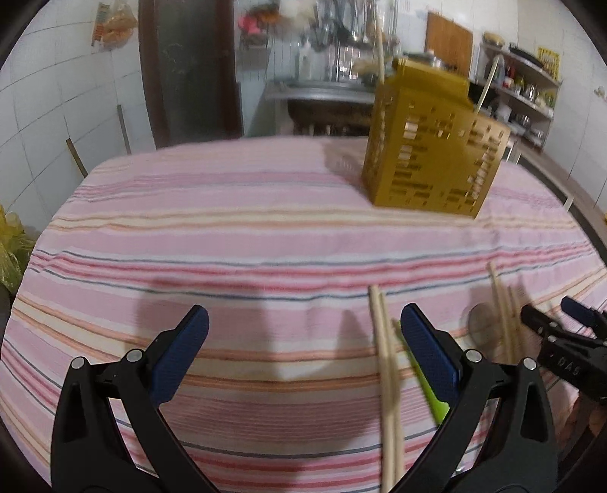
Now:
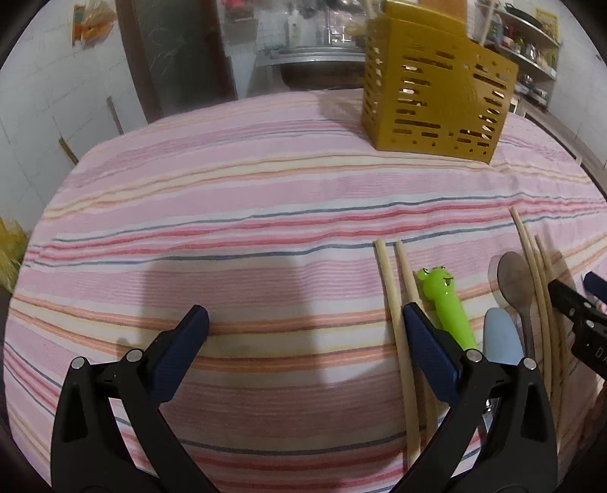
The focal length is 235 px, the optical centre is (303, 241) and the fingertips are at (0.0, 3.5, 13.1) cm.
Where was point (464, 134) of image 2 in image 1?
[453, 193]
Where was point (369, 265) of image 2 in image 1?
[359, 313]
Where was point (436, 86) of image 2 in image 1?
[432, 152]
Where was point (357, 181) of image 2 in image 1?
[354, 238]
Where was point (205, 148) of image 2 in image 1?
[219, 189]
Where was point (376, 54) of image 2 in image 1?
[383, 119]
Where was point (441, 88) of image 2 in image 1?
[436, 154]
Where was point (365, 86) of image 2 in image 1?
[369, 144]
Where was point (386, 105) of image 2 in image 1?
[385, 168]
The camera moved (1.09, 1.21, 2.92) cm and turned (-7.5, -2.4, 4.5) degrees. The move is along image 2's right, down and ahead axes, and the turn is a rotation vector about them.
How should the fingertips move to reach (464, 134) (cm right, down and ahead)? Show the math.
Match in image 1: (453, 193)
Lens distortion: too large to triangulate
Depth ≈ 17.8 cm
Right of the camera ≈ 16.3 cm
Down from the camera ≈ -10.8 cm
From the fingertips = (right, down, depth) - fingertips = (16.3, -10.8, 17.8) - (0.0, 3.5, 13.1) = (16.3, -14.3, 4.7) cm
If I closed now, would that point be between the fingertips? no
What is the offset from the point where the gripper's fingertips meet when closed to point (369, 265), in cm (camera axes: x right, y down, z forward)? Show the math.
Match in image 1: (359, 313)
Lens distortion: too large to triangulate
Depth ≈ 12.7 cm
Right of the camera ≈ 3.7 cm
Down from the camera ≈ 1.4 cm
From the fingertips = (right, down, depth) - fingertips = (3.7, 1.4, 12.7) - (0.0, 3.5, 13.1) = (3.7, -2.1, -0.4) cm
If I closed now, would that point be between the fingertips? no
